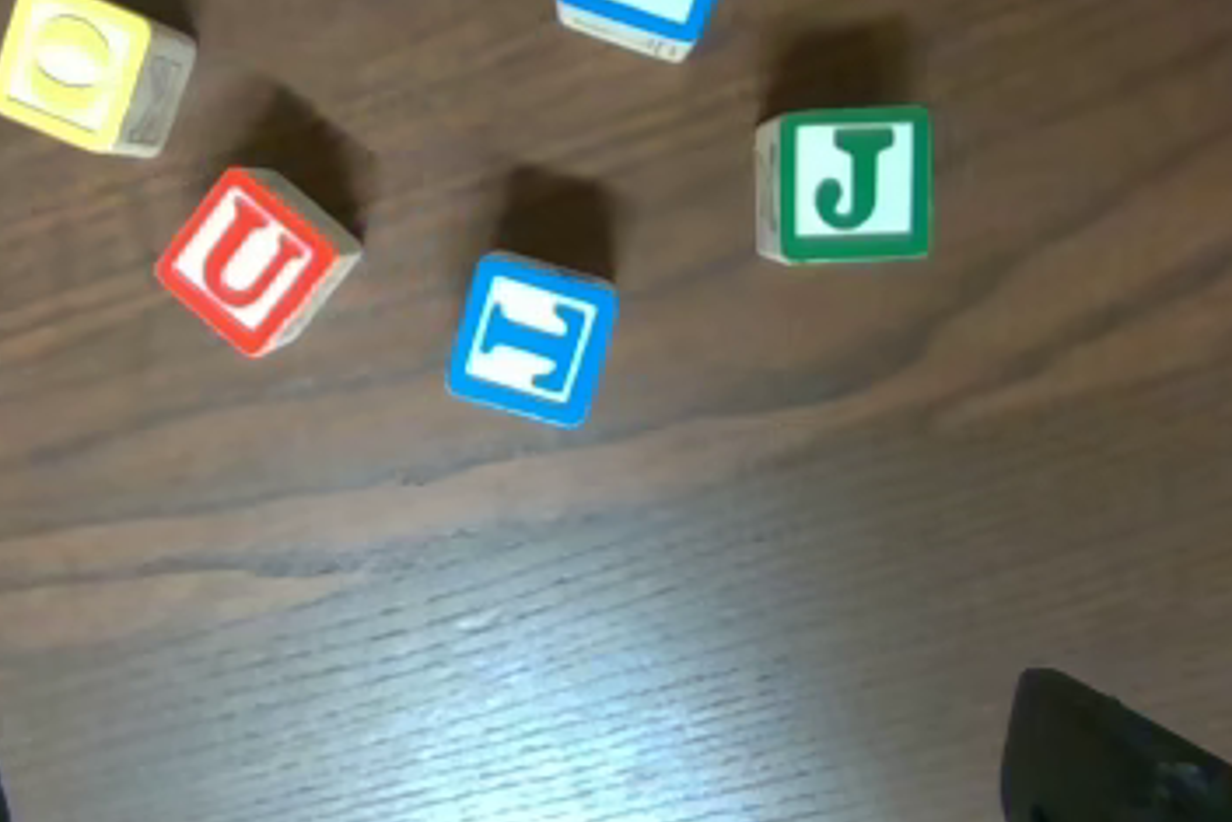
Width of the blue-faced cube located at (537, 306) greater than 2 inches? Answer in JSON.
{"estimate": false}
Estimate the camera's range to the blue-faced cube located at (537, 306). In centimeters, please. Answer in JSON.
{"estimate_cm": 23.8}
